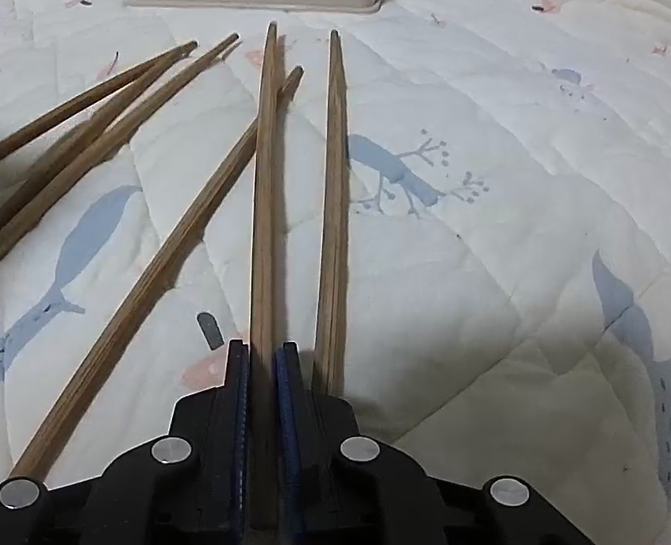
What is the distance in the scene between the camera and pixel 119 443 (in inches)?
4.49

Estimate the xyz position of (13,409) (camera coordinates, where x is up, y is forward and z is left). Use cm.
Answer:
(-4.3, 11.6, 9.2)

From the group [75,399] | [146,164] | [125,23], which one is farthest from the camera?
[125,23]

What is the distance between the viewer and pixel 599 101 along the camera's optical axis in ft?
0.75

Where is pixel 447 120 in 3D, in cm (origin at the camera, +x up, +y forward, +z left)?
(6.6, 20.7, -5.2)

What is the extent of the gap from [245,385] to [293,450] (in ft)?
0.08

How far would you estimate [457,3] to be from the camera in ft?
0.98

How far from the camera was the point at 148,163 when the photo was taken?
0.605ft

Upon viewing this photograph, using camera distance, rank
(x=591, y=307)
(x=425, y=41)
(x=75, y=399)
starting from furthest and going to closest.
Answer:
1. (x=425, y=41)
2. (x=591, y=307)
3. (x=75, y=399)

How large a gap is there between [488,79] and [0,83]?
288 mm

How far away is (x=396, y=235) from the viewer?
0.536 feet

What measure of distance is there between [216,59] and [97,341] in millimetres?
175

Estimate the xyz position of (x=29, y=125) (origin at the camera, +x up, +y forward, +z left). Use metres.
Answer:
(0.071, 0.196, 0.148)

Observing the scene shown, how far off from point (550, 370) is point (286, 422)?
0.08 metres

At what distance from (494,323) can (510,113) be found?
0.395ft

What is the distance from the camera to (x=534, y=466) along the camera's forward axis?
0.378 feet

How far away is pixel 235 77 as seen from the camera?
0.745 ft

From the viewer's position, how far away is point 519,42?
0.27 metres

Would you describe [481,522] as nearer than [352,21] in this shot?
Yes

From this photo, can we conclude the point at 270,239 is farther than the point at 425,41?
No

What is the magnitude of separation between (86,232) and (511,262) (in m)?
0.15

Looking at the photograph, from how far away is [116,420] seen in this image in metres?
0.12
